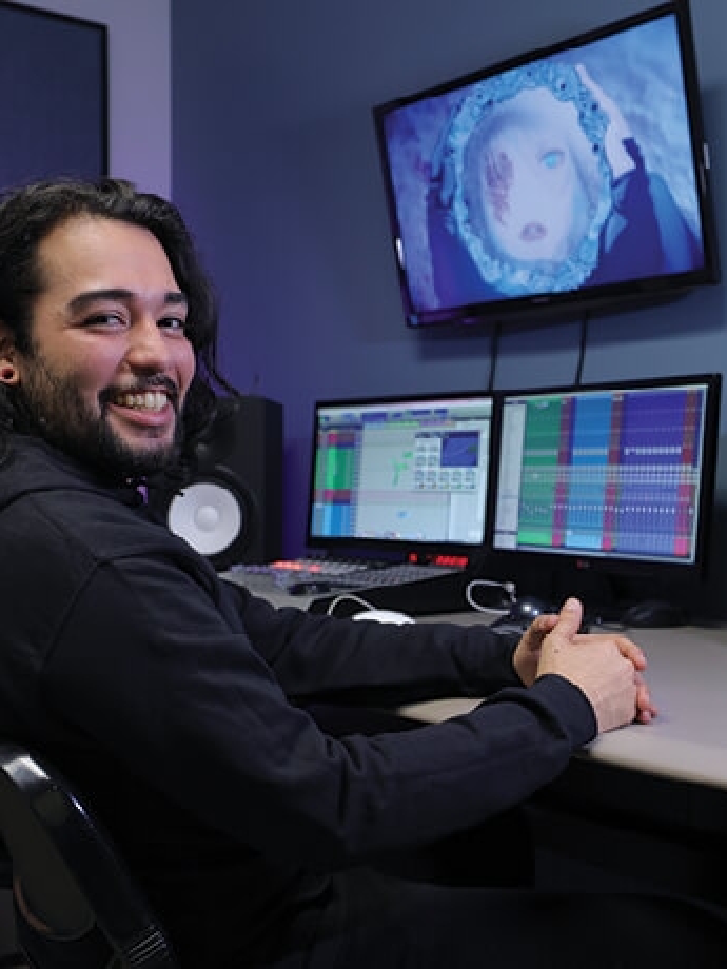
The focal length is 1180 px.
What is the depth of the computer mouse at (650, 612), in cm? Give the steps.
Endpoints: (620, 616), (688, 616)
True span: about 10.4 cm
Apparent span = 688 - 620 = 68 px
Depth = focal length * true span / apparent span = 1180 * 10.4 / 68 = 180.5 cm
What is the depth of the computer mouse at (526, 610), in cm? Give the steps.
Endpoints: (503, 623), (548, 602)
True span: about 7.2 cm
Apparent span = sqrt((548 - 503)^2 + (623 - 602)^2) = 50 px
Depth = focal length * true span / apparent span = 1180 * 7.2 / 50 = 169.9 cm
